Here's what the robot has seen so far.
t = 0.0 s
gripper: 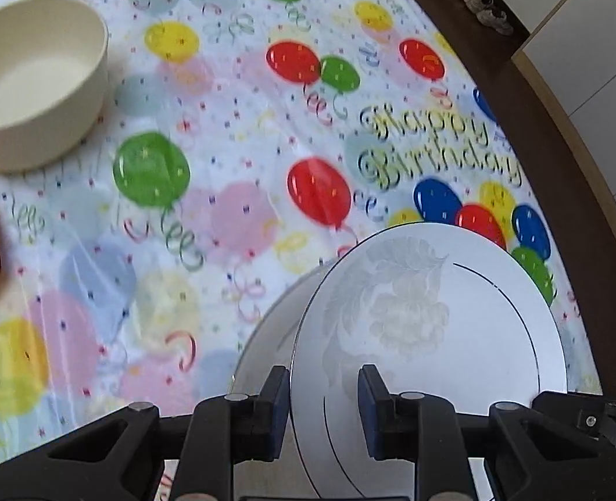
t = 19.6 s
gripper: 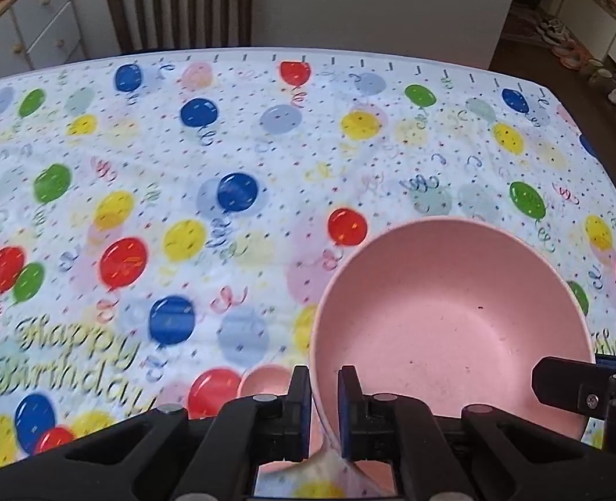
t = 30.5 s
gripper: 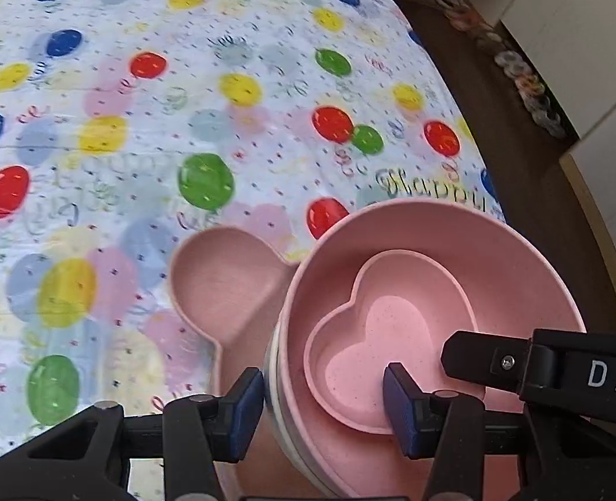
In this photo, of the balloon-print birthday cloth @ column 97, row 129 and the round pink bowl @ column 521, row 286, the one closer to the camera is the round pink bowl.
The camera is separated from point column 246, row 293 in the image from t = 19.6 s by 33 cm.
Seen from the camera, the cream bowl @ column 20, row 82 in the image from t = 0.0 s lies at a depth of 23 cm.
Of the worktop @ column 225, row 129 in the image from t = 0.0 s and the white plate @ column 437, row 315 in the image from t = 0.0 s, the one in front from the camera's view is the white plate.
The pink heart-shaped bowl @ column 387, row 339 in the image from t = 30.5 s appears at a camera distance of 16 cm.
